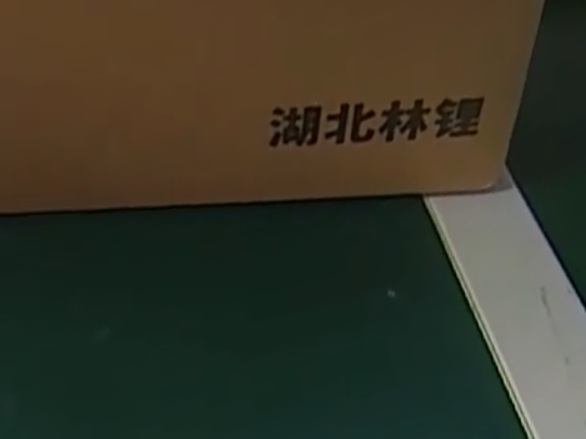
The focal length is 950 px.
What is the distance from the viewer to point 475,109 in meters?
0.359

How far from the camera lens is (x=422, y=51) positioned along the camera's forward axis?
1.105 ft

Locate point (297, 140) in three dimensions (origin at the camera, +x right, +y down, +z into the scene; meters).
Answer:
(0.002, -0.029, 0.353)

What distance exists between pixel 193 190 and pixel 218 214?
15 mm

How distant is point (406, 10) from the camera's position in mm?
324

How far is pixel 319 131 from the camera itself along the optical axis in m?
0.352

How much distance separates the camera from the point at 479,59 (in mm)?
343

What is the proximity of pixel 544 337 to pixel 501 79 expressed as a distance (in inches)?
3.73

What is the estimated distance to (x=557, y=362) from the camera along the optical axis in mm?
325

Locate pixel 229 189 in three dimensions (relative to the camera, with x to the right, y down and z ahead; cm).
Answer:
(-2.4, -1.1, 36.5)

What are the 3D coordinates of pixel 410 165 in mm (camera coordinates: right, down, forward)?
(45, -20, 371)

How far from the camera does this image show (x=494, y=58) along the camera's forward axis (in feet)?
1.129

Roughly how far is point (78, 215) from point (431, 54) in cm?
14.3

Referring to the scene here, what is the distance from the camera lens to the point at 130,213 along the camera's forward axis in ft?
1.194

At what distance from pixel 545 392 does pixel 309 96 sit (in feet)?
0.424

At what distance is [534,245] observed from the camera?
368 mm
